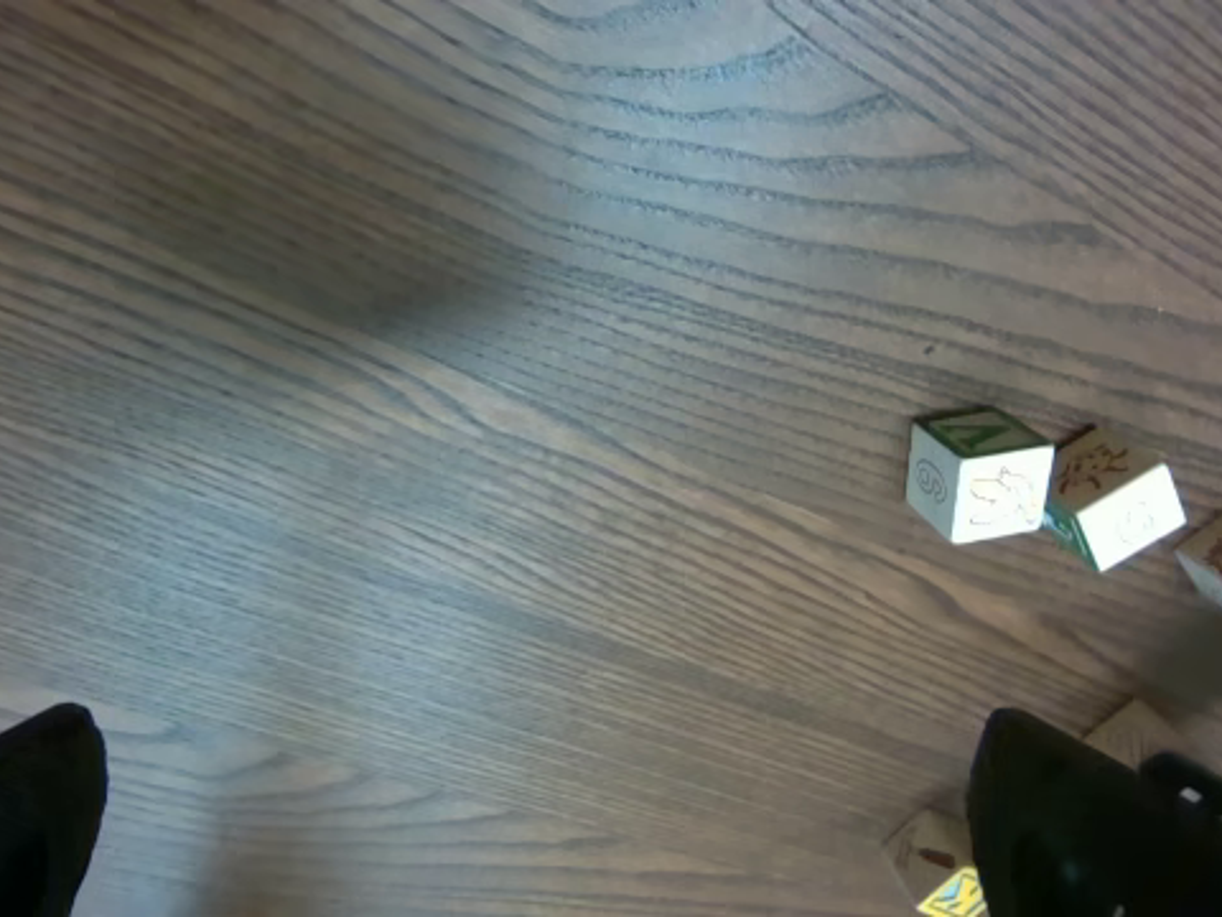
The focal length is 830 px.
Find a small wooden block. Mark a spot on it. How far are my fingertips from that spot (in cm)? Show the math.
Where the fingertips would meet: pixel (517, 753), depth ≈ 9.5 cm
Small wooden block: pixel (1113, 513), depth ≈ 26.0 cm
Ahead = object depth − fingertip depth = 26.0 − 9.5 = 16.5 cm
Right of the fingertips ≈ 18.7 cm
Down from the fingertips ≈ -1.7 cm
Distance = √(ahead² + right² + down²) = √(16.5² + 18.7² + (-1.7)²) = 25.0 cm
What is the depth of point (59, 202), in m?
0.21
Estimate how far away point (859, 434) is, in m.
0.27
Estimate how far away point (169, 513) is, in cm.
25.5
